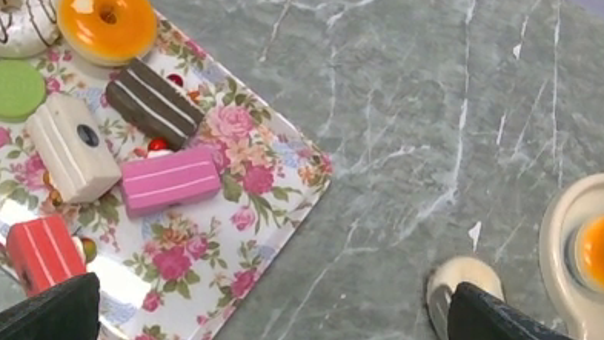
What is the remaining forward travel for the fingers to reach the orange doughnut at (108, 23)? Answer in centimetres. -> 29.6 centimetres
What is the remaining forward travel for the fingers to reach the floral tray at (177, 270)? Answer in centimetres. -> 16.4 centimetres
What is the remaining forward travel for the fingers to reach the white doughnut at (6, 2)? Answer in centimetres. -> 30.1 centimetres
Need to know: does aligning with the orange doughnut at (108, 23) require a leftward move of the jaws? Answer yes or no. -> yes
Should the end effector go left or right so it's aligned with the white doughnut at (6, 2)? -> left
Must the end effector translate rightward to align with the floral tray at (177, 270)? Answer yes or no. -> no
